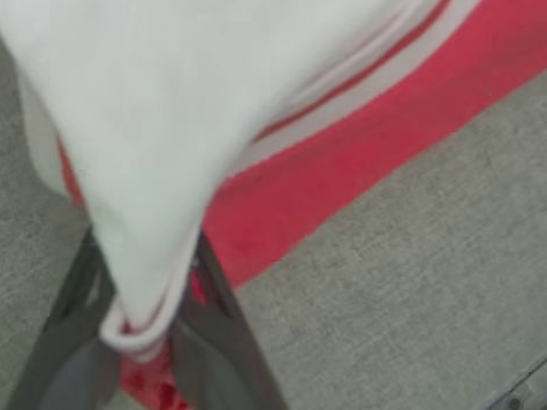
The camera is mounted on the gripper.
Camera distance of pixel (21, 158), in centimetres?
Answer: 10.3 centimetres
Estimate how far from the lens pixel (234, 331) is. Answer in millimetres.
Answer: 78 millimetres
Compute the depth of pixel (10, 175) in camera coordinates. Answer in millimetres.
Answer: 102 millimetres
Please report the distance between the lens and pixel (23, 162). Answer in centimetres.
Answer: 10.3 centimetres
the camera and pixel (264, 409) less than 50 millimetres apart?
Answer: no
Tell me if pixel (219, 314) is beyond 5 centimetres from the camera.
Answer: yes
